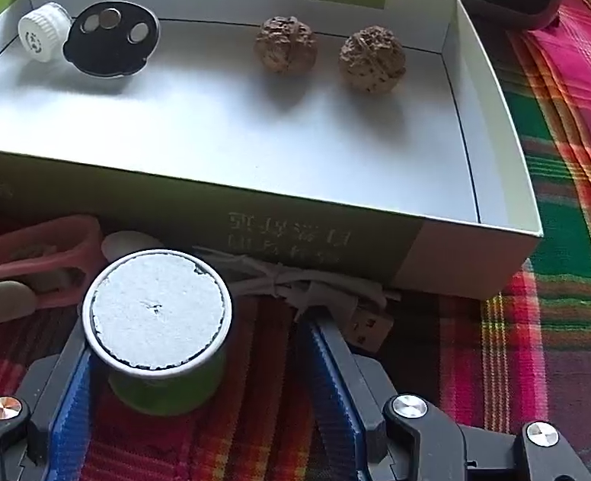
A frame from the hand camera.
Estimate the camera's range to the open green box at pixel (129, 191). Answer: 4.7 inches
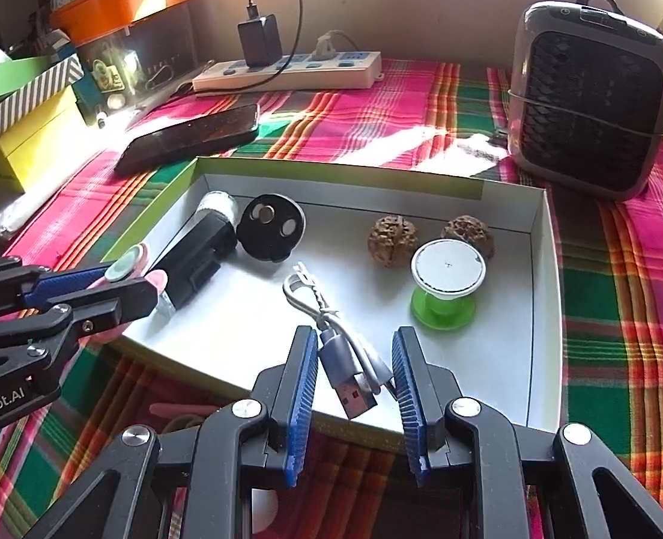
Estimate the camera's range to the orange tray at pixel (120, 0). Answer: 14.4 inches
